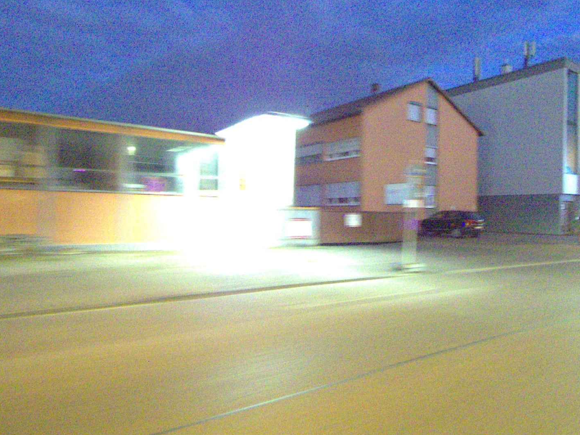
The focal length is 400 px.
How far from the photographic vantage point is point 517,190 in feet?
117

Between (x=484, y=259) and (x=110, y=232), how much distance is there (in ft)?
44.3

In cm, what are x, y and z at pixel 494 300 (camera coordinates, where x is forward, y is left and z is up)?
(775, -371, -145)

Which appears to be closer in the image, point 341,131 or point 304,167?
point 341,131

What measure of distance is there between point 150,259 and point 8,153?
541 centimetres

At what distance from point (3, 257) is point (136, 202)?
4401mm

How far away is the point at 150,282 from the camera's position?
8618 millimetres

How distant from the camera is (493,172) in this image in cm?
3712

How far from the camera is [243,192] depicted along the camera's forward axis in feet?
48.0

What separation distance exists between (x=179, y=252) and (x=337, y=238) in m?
8.05

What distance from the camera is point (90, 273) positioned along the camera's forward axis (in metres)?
9.31

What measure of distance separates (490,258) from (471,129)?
67.5ft

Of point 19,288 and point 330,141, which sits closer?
point 19,288

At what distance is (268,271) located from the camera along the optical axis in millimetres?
10535

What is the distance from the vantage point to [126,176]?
13.8 m

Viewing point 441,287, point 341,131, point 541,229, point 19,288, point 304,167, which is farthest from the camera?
point 541,229

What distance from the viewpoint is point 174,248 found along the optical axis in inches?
583

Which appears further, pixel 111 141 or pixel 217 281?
pixel 111 141

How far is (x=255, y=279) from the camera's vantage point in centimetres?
930

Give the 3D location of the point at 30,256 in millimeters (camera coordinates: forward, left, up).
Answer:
(11553, 7825, -1142)

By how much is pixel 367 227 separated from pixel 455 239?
6.30 meters

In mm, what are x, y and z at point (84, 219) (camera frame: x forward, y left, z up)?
(12993, 6927, -69)

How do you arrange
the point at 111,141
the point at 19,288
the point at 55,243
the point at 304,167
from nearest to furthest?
the point at 19,288, the point at 55,243, the point at 111,141, the point at 304,167
